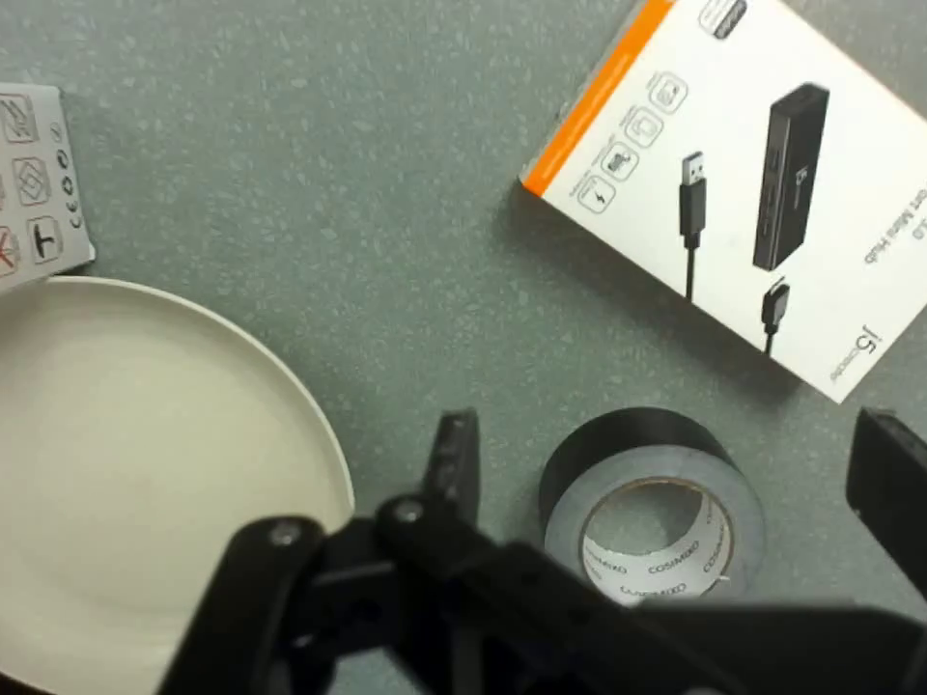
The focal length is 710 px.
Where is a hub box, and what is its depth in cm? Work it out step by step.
Position in the image: (850, 173)
Edges: (691, 299), (854, 61)
Span in pixels = sqrt((854 - 691)^2 + (299 - 61)^2) = 288 px
Real span ≈ 12.4 cm
Depth = focal length * real span / span in pixels = 710 * 12.4 / 288 = 30.6 cm
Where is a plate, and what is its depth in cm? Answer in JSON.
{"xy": [116, 453], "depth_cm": 39.4}
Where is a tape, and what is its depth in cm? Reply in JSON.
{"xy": [635, 434], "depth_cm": 36.7}
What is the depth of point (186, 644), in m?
0.087
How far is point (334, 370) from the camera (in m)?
0.389
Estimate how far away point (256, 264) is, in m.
0.371
